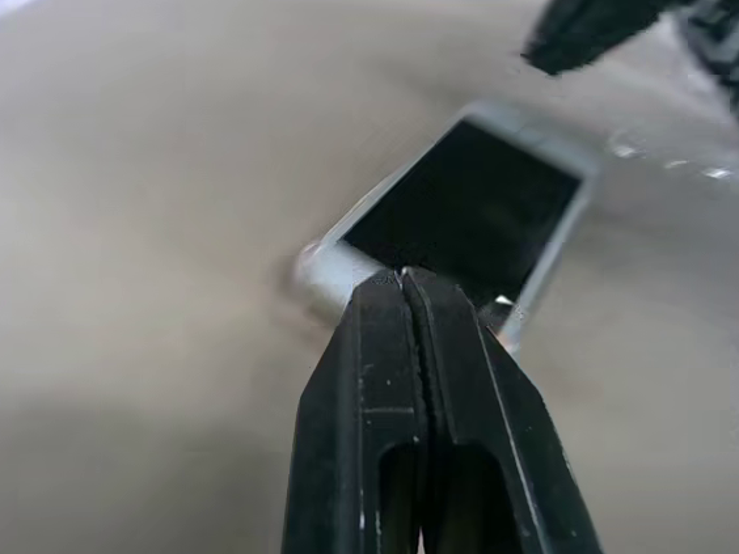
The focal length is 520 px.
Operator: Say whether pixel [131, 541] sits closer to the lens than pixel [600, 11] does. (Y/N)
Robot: Y.
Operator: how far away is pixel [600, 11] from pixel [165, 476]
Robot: Roughly 191 millimetres in a straight line.
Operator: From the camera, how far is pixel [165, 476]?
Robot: Pixel [165, 476] sits about 94 millimetres away.
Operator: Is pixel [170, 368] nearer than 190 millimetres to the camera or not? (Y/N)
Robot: Y.
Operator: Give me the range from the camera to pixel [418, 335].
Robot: 71 millimetres or so.
